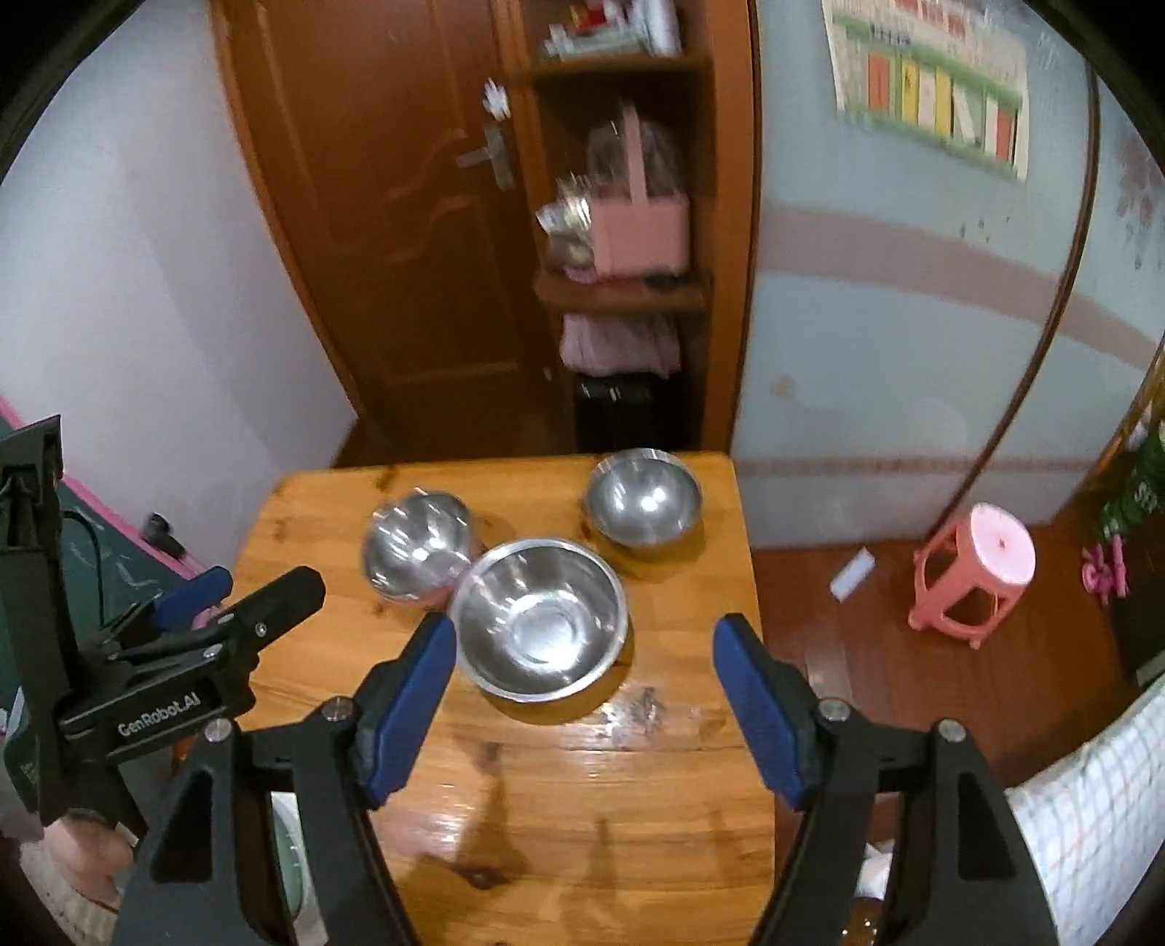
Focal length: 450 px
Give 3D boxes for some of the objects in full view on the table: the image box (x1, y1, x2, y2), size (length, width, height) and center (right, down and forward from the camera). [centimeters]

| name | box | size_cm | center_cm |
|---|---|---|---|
| stainless steel bowl | [449, 538, 628, 703] | [14.7, 13.8, 4.8] | [-3.8, 13.2, 37.8] |
| stainless steel bowl | [363, 489, 478, 605] | [12.1, 11.1, 6.6] | [-15.8, 8.5, 42.6] |
| stainless steel bowl | [584, 448, 702, 549] | [10.9, 9.1, 5.5] | [6.0, 3.5, 44.4] |

